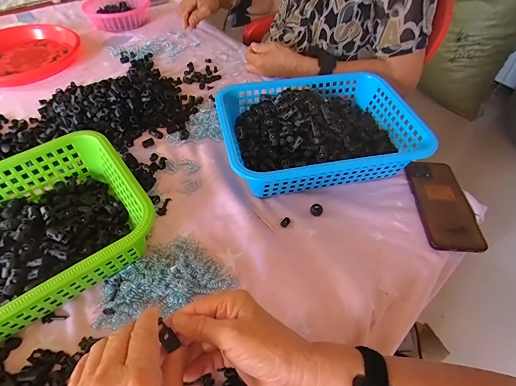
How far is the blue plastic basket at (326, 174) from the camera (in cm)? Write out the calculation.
Opposite edges: (228, 163), (432, 131)
True size across the view ~ 33.2 cm
Apparent size = sqrt((432 - 228)**2 + (163 - 131)**2) = 206 px
Focal length ~ 300 px
Depth = focal length * true size / apparent size = 300 * 33.2 / 206 = 48.3 cm
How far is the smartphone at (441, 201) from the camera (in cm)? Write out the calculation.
Opposite edges: (425, 161), (462, 252)
True size across the view ~ 14.6 cm
Apparent size = sqrt((462 - 425)**2 + (252 - 161)**2) = 98 px
Depth = focal length * true size / apparent size = 300 * 14.6 / 98 = 44.7 cm
